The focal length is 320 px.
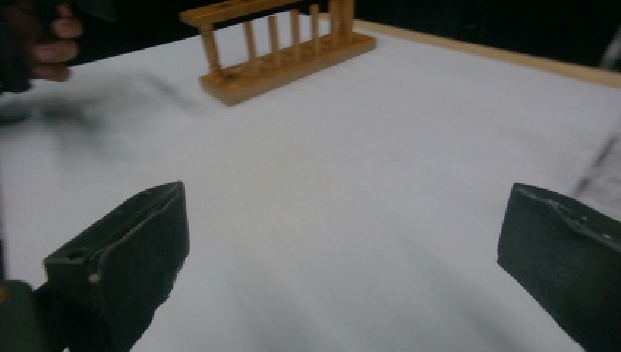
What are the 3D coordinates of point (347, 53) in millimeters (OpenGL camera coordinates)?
(50, 161, -420)

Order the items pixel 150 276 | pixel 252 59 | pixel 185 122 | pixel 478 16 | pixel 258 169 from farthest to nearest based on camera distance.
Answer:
pixel 478 16, pixel 252 59, pixel 185 122, pixel 258 169, pixel 150 276

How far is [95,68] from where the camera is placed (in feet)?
1.528

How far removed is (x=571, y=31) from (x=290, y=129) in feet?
7.022

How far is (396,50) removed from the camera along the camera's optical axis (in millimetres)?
441

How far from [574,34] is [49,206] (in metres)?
2.322

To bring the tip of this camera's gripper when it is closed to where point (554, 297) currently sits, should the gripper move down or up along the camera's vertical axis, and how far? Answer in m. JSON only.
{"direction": "down", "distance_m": 0.021}

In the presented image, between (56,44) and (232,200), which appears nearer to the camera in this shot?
(232,200)

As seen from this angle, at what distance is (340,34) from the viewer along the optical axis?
0.434 m

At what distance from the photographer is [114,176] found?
0.844ft

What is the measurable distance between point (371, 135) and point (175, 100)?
0.231 metres

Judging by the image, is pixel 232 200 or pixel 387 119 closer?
pixel 232 200

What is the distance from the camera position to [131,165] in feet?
0.885

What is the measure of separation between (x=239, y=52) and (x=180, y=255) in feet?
1.496

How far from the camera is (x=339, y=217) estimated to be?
0.689ft

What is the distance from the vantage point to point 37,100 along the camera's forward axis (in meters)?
0.385

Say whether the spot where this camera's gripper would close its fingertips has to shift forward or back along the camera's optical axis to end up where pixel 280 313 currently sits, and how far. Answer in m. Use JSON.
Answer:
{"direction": "forward", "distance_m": 0.049}

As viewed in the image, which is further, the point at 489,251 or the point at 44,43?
the point at 44,43

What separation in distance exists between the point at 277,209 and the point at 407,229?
0.285ft

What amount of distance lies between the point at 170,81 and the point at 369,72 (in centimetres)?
25.4

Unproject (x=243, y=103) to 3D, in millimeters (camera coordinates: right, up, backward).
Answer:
(-72, 79, -347)

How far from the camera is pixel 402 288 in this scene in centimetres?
16.8

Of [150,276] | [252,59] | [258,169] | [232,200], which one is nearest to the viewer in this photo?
[150,276]

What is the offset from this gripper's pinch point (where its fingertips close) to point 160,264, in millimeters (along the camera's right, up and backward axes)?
(-43, -14, 39)

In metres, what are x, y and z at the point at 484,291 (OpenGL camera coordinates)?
(0.090, -0.060, -0.163)

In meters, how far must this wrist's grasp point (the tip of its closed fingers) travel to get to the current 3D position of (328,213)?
0.103

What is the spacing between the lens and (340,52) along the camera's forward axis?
0.411 meters
